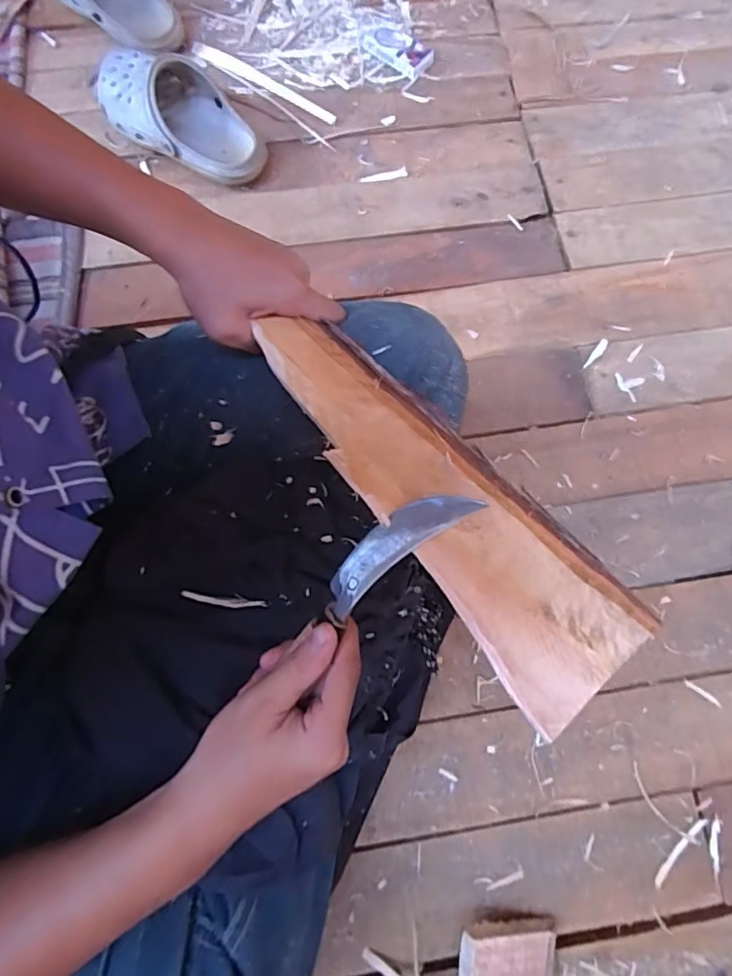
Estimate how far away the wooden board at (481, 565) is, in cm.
33.0
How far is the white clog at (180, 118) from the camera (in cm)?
72.1
